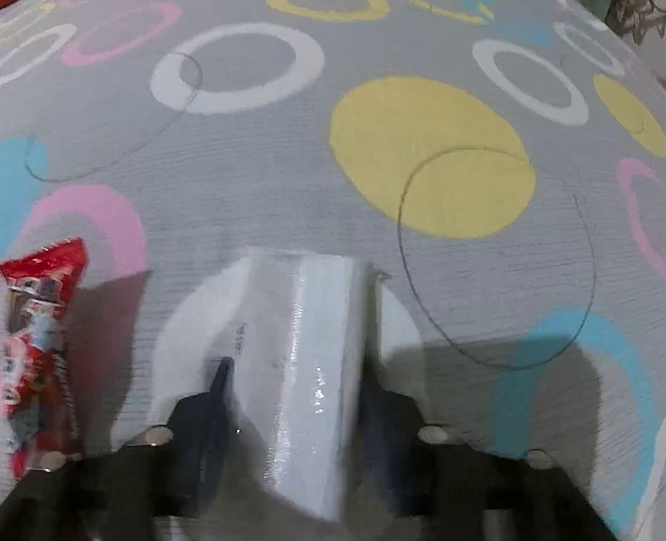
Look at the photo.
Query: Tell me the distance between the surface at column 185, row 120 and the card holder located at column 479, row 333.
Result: I don't see the card holder anywhere in the frame.
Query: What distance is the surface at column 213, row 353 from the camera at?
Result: From the lens, the surface at column 213, row 353 is about 11.5 cm away.
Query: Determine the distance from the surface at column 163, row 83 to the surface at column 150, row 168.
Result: distance from the surface at column 163, row 83 to the surface at column 150, row 168 is roughly 7.2 cm
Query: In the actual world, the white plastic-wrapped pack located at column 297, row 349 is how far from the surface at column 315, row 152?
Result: Taking depth into account, the white plastic-wrapped pack located at column 297, row 349 and the surface at column 315, row 152 are 9.3 cm apart.
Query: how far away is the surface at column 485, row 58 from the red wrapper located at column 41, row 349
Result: The surface at column 485, row 58 lies at a distance from the red wrapper located at column 41, row 349 of about 30.9 cm.
